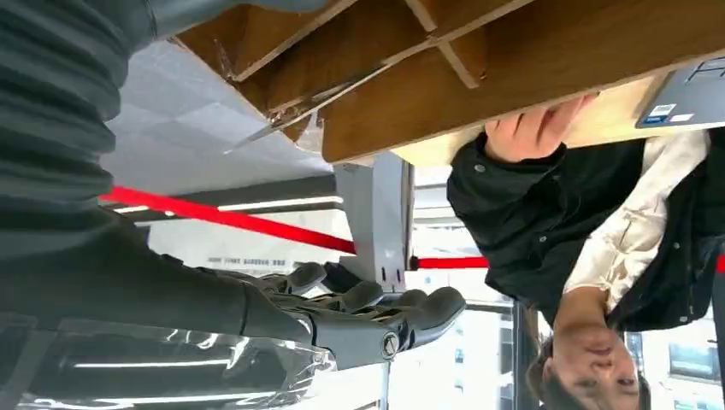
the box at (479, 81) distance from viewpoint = 14.2 cm
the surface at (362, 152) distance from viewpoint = 19.4 cm
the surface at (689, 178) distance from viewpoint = 66.9 cm
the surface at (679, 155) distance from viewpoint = 64.1 cm
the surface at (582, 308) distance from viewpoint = 73.5 cm
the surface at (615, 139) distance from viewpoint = 50.6 cm
